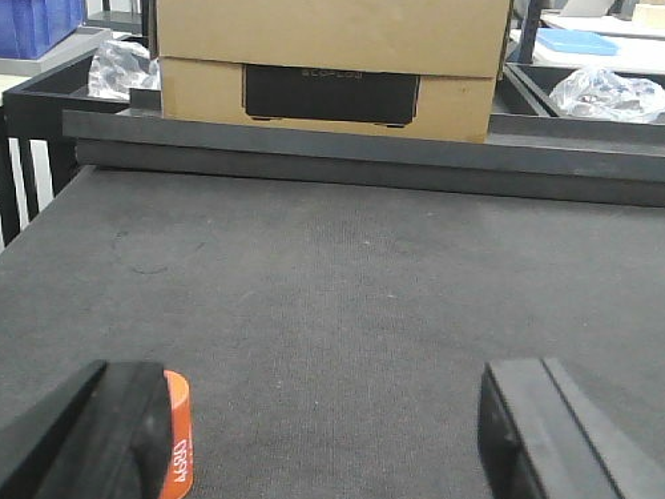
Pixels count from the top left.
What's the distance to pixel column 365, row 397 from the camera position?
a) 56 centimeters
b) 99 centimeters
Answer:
a
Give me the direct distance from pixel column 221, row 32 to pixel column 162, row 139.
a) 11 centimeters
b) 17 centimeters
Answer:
b
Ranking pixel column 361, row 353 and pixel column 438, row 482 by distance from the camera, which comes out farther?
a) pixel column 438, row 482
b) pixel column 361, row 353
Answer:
b
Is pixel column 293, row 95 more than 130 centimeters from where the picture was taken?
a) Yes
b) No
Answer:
b
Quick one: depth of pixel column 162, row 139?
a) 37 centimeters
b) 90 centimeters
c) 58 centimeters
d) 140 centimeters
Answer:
b
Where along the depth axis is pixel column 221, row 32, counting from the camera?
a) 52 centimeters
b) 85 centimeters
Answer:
b
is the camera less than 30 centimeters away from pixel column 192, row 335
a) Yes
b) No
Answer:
b
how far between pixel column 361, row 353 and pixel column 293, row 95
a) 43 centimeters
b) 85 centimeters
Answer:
a
